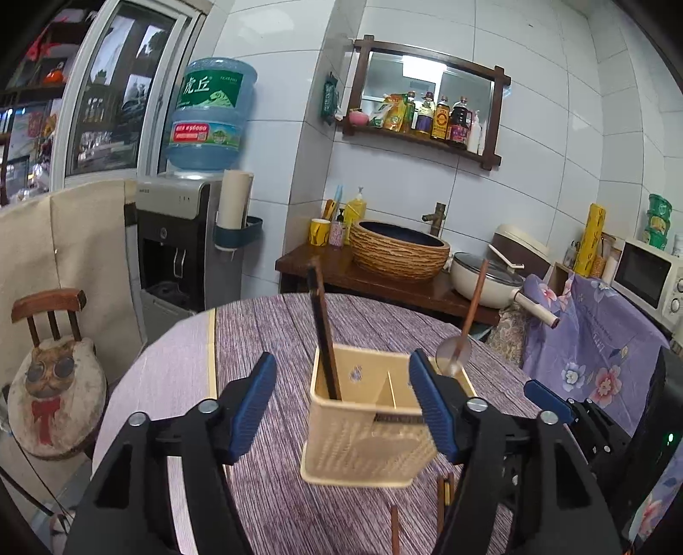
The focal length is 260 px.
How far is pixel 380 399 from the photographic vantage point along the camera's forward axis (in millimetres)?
240

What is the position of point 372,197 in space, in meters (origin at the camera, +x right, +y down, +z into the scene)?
(0.138, -0.410, 1.157)

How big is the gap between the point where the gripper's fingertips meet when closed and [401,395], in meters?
0.15

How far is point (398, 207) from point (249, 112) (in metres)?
0.76

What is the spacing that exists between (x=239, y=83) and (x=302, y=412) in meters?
0.86

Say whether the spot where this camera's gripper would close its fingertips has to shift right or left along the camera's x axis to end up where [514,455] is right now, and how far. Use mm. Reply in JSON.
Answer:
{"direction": "right", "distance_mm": 59}

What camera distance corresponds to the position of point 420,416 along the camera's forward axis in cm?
17.4

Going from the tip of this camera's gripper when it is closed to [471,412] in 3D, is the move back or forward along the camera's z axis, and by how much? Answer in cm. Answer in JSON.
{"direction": "back", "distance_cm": 5.9}

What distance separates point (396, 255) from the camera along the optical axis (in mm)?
805

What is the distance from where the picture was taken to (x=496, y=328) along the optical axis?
779 millimetres

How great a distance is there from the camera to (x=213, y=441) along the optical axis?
0.06 meters

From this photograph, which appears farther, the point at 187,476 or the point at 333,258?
the point at 333,258

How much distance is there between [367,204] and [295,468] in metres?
1.11

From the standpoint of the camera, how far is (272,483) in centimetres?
21.7

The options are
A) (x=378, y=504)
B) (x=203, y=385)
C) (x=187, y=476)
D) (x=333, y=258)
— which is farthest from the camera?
(x=333, y=258)

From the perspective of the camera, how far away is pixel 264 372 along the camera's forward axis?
0.10 metres

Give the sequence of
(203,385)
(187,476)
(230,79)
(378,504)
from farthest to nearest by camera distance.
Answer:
(230,79), (203,385), (378,504), (187,476)

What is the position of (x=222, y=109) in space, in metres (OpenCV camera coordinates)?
(-0.354, -0.521, 0.581)

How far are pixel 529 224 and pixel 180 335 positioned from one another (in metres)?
1.43

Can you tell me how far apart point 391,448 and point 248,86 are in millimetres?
953

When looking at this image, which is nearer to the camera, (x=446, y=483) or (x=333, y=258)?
(x=446, y=483)

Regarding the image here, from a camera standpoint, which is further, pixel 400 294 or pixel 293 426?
pixel 400 294

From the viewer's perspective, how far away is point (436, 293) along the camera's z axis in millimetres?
838

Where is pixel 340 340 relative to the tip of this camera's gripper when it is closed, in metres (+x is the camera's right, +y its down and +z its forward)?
(-0.005, 0.070, 0.371)

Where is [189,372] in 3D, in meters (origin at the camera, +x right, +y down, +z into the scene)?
(-0.228, 0.129, 0.328)

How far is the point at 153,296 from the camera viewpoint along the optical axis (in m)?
0.75

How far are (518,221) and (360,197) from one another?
0.79 meters
